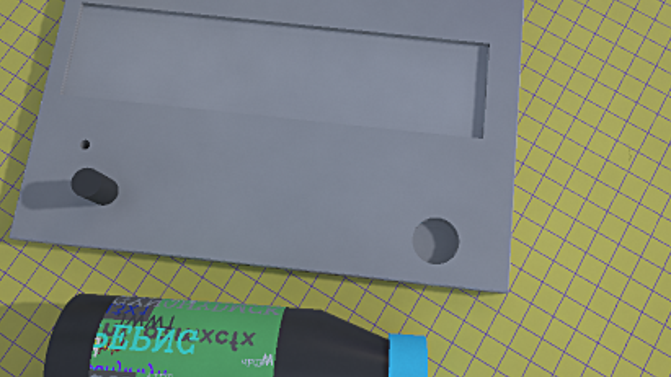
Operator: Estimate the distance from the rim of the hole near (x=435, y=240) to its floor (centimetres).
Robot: 0.7cm
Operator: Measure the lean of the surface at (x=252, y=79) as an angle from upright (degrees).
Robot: 90 degrees
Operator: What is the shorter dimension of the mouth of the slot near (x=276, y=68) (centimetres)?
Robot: 4.3cm
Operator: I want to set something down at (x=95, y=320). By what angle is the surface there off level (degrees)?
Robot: 37 degrees
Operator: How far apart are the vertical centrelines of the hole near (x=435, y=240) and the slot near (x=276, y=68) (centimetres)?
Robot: 9.8cm
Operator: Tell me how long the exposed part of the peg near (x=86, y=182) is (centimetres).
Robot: 1.8cm
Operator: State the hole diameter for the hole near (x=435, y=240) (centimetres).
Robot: 1.9cm
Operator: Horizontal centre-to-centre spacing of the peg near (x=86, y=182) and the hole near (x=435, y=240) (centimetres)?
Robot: 13.5cm
